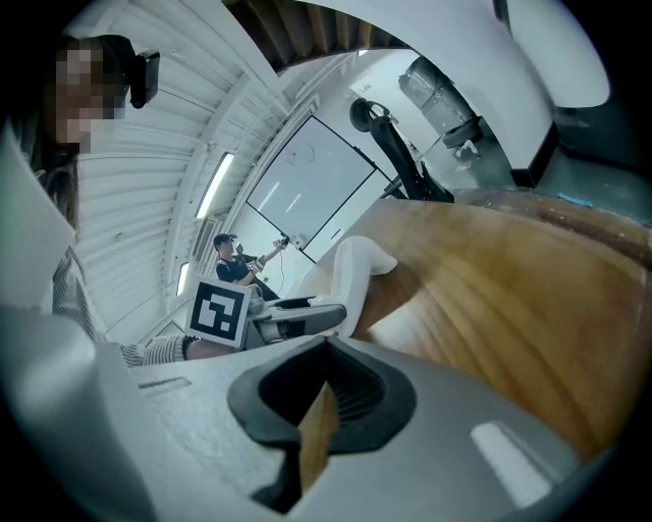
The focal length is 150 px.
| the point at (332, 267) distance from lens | 54.1 centimeters |
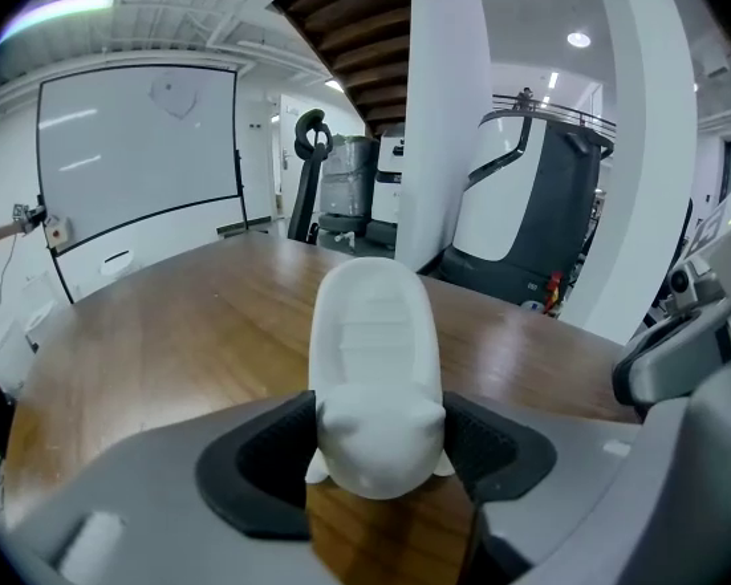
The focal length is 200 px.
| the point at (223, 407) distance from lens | 12.1 centimeters |
